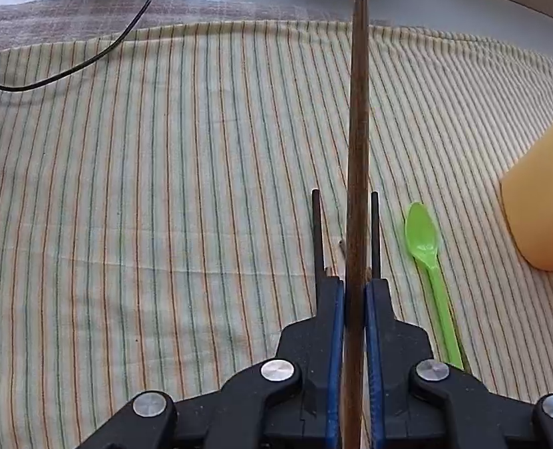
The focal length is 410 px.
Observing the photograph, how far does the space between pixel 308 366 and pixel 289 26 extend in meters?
0.308

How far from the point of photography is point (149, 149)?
0.250 meters

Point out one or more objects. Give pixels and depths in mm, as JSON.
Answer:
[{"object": "striped cloth", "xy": [116, 199], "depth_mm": 230}]

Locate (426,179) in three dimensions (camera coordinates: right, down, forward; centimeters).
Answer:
(11.0, -3.3, 28.5)

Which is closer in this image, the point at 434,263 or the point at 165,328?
the point at 165,328

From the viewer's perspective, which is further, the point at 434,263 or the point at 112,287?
the point at 434,263

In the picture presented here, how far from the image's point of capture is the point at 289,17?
0.331m

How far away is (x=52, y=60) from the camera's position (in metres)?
0.253

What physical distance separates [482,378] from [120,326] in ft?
0.719

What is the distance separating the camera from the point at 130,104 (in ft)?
0.855

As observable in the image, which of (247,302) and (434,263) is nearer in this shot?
(247,302)

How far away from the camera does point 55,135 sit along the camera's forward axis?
0.778 ft

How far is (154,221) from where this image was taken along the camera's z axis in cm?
23.1

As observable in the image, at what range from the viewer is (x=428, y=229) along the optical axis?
0.849 ft

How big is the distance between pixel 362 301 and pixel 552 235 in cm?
20.4

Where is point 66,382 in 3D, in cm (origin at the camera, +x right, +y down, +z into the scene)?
(-11.0, 8.1, 17.8)

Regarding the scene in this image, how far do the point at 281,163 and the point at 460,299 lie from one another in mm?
150

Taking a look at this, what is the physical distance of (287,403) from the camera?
0.077 metres
